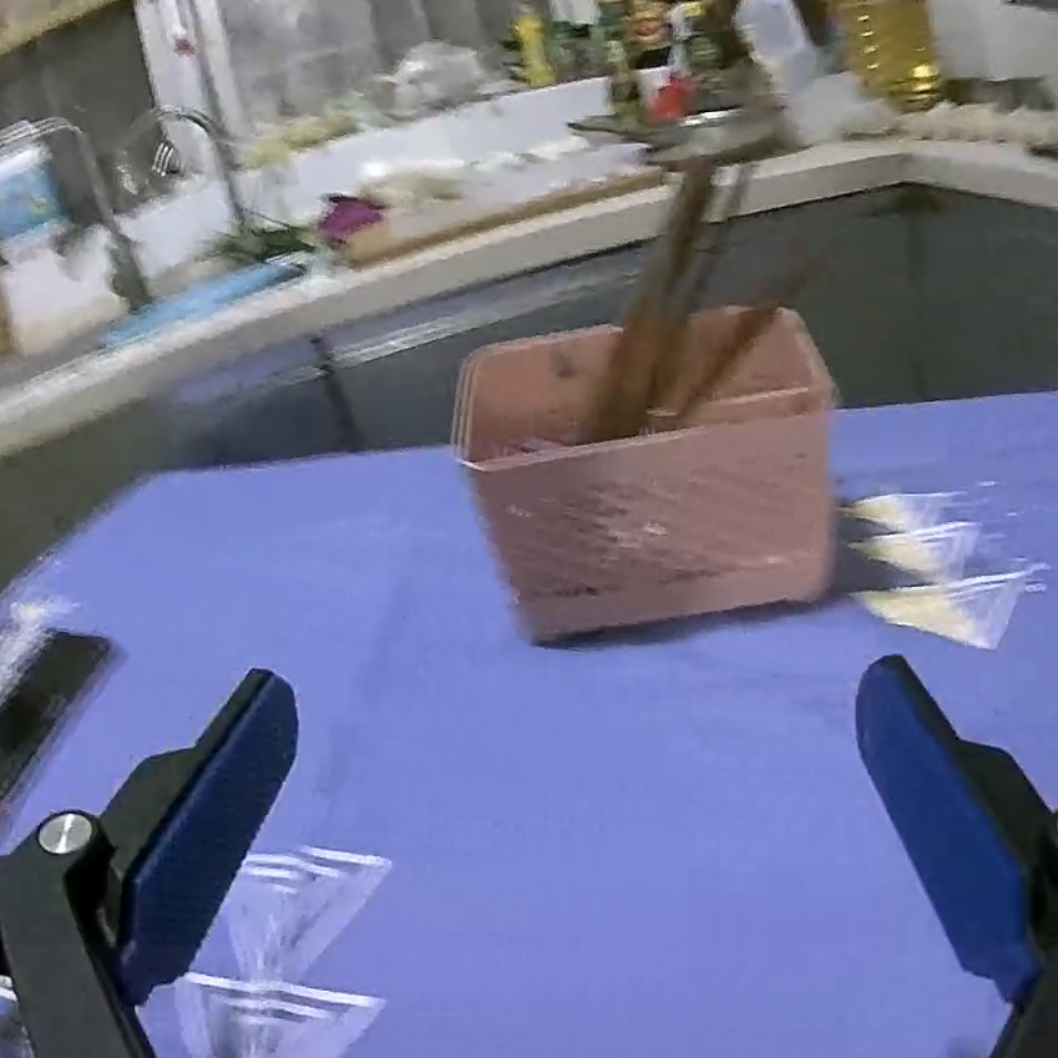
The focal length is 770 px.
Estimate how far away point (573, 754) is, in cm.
30.9
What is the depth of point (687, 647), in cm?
35.2
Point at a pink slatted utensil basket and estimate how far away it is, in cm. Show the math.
Location: (648, 477)
Edge pixels: (473, 498), (828, 444)
Size in the image = sqrt((828 - 473)^2 + (498 - 444)^2) = 359 px
True size: about 15.5 cm
Depth = focal length * true size / size in the image = 770 * 15.5 / 359 = 33.2 cm
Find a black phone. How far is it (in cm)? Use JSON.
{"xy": [21, 727], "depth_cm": 36.0}
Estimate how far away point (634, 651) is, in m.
0.357
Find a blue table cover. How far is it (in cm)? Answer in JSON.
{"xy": [568, 764], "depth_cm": 30.6}
